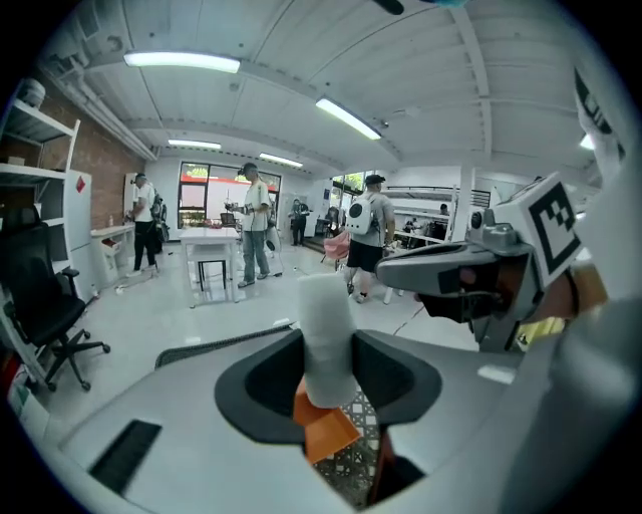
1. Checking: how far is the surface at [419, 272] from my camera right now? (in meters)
0.113
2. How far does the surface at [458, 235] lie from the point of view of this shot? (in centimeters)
229.2
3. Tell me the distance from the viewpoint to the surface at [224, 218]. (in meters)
3.986
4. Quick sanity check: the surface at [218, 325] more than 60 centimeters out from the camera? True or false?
true
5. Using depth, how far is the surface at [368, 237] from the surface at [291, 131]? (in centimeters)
285.6
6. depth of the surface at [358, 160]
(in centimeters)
373.4
